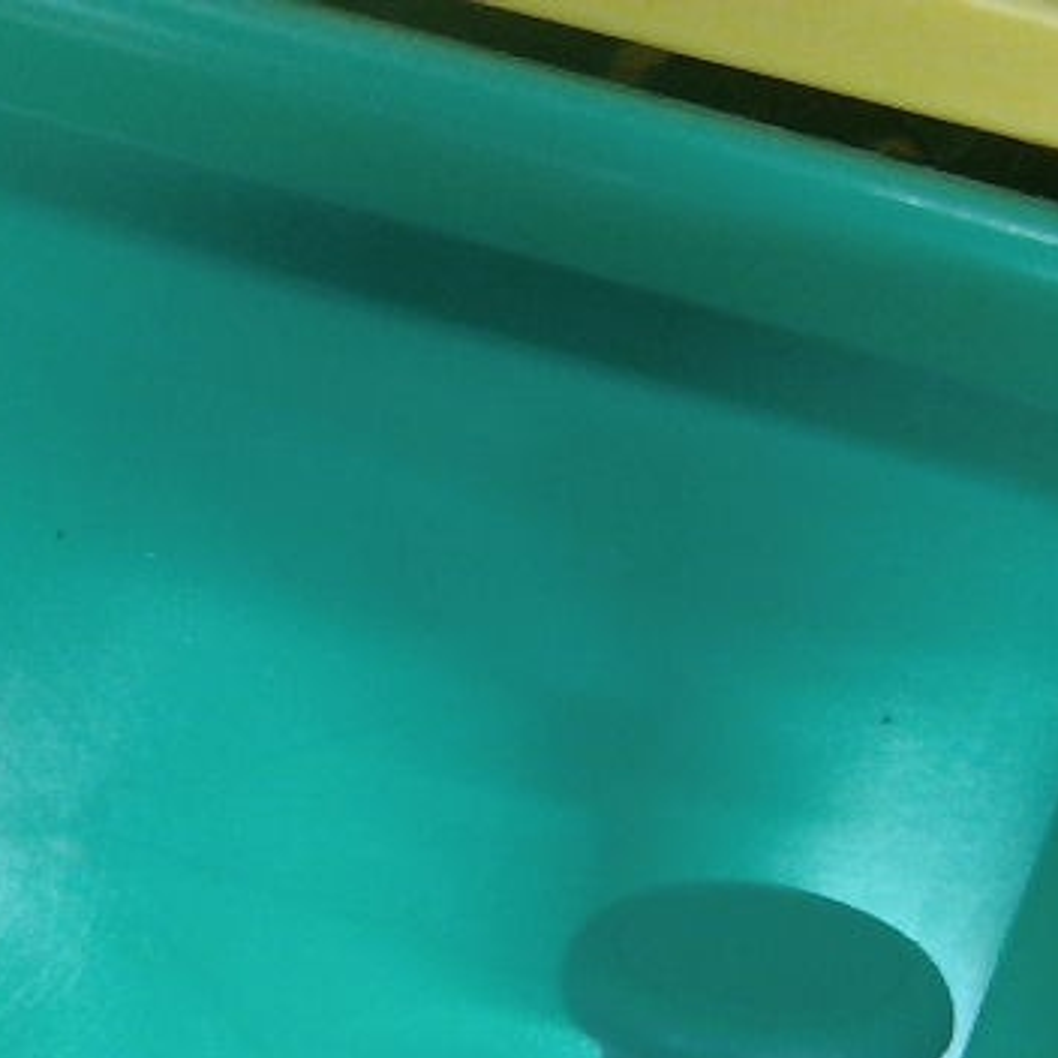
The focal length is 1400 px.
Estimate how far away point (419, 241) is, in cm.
20.1
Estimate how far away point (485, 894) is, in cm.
22.1
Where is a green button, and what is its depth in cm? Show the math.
Position in the image: (761, 999)
Opposite edges: (566, 997), (948, 997)
Size in pixels = 948 - 566 = 382 px
Actual size ≈ 4.0 cm
Distance = focal length * actual size / size in pixels = 1400 * 4.0 / 382 = 14.7 cm
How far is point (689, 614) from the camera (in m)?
0.208
